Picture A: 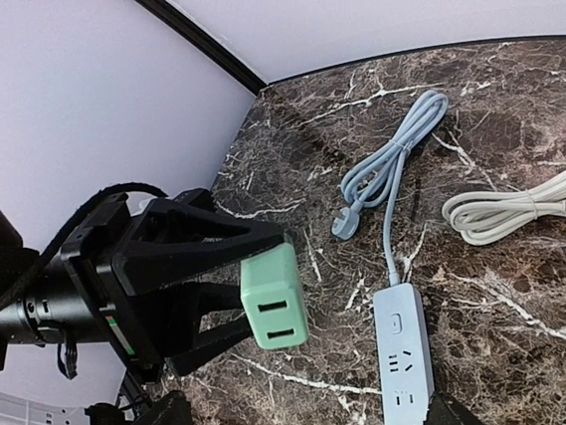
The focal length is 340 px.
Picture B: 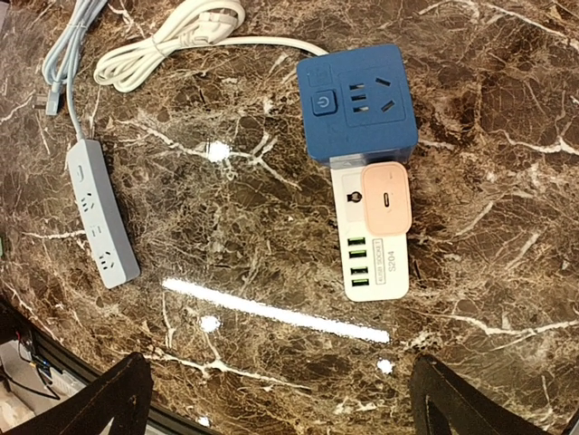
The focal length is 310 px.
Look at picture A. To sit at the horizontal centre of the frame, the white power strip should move left.
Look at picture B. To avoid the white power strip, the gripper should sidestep right.
